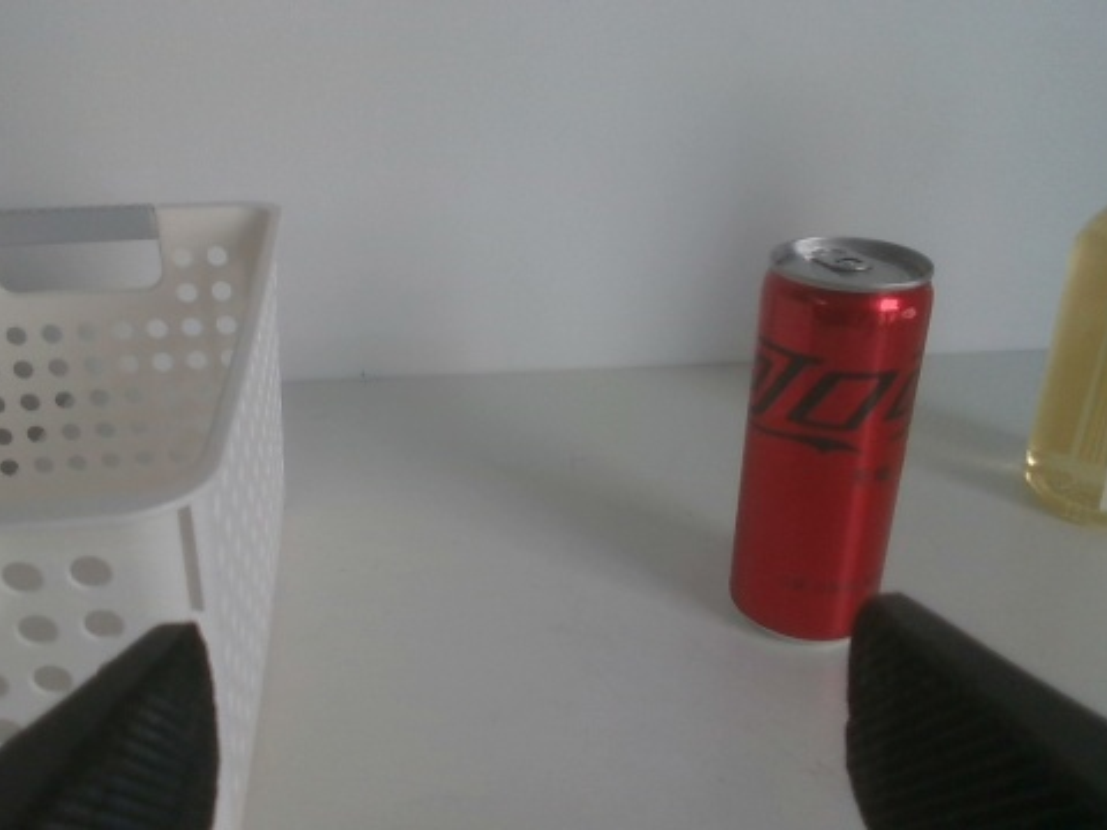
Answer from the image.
**How much length does the can at (847, 287) have?
[A] 0.154 meters
[B] 0.224 meters**
A

**The can at (847, 287) — how wide is it in reality?
[A] 0.026 meters
[B] 0.106 meters
[C] 0.053 meters**
C

**Camera distance of the can at (847, 287)?
[A] 0.330 meters
[B] 0.524 meters
[C] 0.208 meters
[D] 0.131 meters**
A

